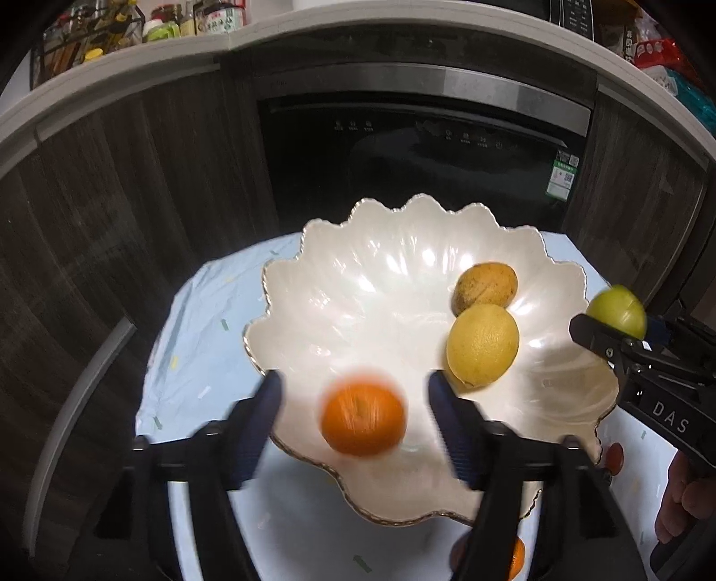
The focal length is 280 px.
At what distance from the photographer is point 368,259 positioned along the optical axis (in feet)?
0.850

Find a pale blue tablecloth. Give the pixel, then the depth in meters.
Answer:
(202,322), 0.246 meters

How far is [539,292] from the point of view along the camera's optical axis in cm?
22.8

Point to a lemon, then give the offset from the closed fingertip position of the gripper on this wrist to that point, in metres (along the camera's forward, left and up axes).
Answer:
(483, 344), offset (0.035, -0.085, 0.008)

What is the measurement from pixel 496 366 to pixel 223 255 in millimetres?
542

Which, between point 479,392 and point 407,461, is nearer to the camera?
point 407,461

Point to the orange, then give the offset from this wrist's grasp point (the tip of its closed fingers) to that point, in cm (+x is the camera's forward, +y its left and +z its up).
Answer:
(365, 418), offset (-0.2, -0.5, -2.2)

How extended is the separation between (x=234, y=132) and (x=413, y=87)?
1.161ft

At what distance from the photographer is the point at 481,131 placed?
331mm

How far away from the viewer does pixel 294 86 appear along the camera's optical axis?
367 mm

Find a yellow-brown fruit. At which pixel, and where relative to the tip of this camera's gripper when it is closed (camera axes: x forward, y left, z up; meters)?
(486,286), offset (0.091, -0.115, 0.050)

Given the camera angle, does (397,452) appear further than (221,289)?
No

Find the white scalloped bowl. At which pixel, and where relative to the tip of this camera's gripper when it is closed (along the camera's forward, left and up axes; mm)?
(381, 291), offset (128, -25, 47)

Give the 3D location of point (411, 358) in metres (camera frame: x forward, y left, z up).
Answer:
(0.215, -0.046, -0.044)

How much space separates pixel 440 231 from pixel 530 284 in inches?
4.33

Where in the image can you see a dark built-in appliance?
(421, 152)

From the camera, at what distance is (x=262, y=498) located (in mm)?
145

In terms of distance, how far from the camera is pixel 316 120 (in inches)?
16.15

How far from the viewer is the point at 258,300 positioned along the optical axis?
0.267m

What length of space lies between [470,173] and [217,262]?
16.11 inches

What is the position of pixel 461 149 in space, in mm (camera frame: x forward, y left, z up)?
(368, -172, 249)

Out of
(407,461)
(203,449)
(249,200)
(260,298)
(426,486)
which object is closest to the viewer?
(203,449)

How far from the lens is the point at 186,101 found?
0.302 metres
